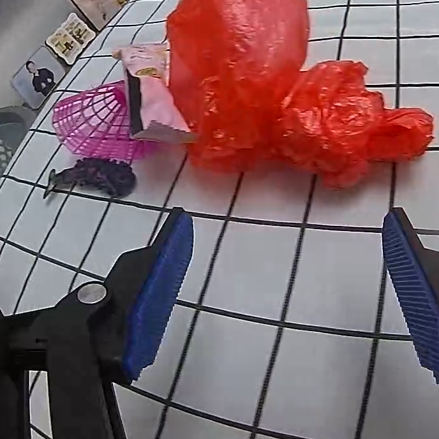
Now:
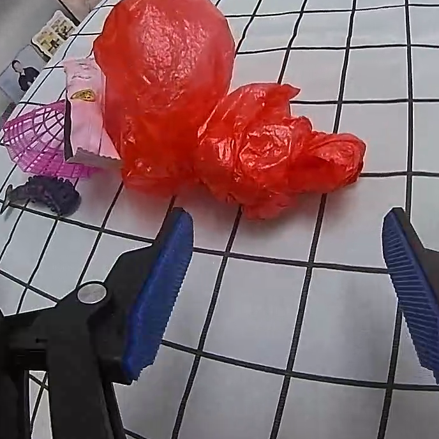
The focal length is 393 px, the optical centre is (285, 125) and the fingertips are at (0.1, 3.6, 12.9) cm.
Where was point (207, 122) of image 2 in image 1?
[292, 93]
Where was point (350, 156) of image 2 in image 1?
[426, 125]
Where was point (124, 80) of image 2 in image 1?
[202, 54]
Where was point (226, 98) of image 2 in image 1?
[305, 73]
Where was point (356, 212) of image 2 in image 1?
[425, 181]
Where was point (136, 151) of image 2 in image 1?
[218, 122]
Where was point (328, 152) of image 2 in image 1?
[407, 121]
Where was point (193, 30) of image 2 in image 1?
[279, 5]
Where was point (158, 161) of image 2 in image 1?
[243, 131]
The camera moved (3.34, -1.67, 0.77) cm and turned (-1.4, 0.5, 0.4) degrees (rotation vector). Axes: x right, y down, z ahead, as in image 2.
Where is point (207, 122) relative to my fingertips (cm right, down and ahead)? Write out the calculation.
Same point in image 1: (292, 93)
Lens distortion: small
Without the rotation = (292, 93) rotated by (1.4, -0.5, -0.4) degrees = (288, 83)
Disparity in x = 288 − 207 = 81 px
Pixels from centre = 288 − 285 = 3 px
Depth = (focal length × move right − pixels from centre × move ahead) / disparity = (393 × 3.34 − 3 × 0.77) / 81 = (1312.62 − 2.31) / 81 = 1310.31 / 81 = 16.2 cm
Right of the camera = (x − centre x) × depth / focal length = (207 − 285) × 16.2 / 393 = -3.2 cm
Down from the camera = (y − centre y) × depth / focal length = (122 − 125) × 16.2 / 393 = -0.1 cm
From the fingertips = (right, down, depth) − fingertips = (-3.2, -0.1, 16.2) − (0.1, 3.6, 12.9) = (-3.3, -3.7, 3.3) cm
Would the fingertips close on that exact spot? no
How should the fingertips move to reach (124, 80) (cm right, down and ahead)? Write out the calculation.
Same point in image 1: (202, 54)
Lens distortion: too large to triangulate
Depth ≈ 15.4 cm
Right of the camera ≈ -6.8 cm
Down from the camera ≈ -1.9 cm
From the fingertips = (right, down, depth) − fingertips = (-6.8, -1.9, 15.4) − (0.1, 3.6, 12.9) = (-6.9, -5.5, 2.5) cm
Would the fingertips close on that exact spot? no
